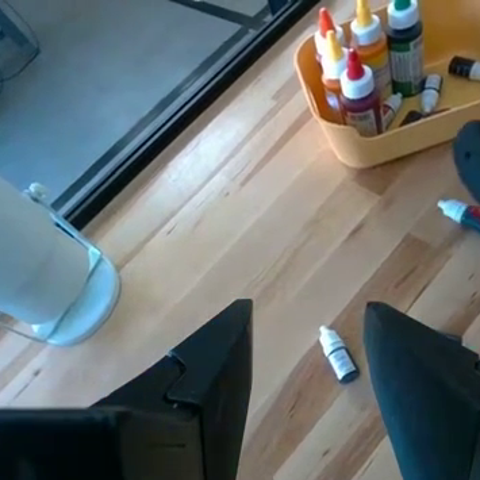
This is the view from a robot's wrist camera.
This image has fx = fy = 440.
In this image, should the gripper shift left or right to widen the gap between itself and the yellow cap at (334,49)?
left
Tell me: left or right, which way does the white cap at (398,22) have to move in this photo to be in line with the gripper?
left
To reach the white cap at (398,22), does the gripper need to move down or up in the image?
up
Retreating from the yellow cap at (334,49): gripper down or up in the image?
down
